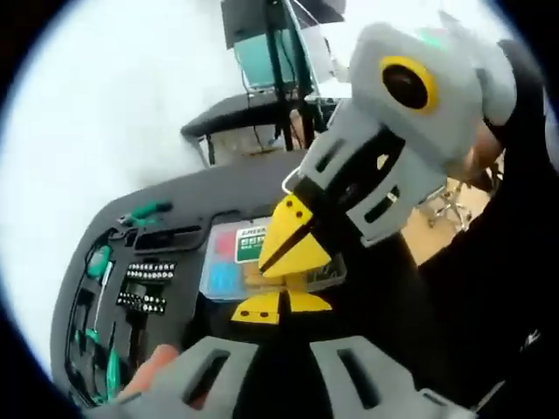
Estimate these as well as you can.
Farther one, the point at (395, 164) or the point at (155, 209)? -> point at (155, 209)
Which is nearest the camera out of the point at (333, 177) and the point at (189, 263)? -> point at (333, 177)
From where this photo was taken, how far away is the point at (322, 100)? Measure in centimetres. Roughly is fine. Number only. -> 28
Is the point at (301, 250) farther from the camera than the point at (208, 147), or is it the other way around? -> point at (208, 147)
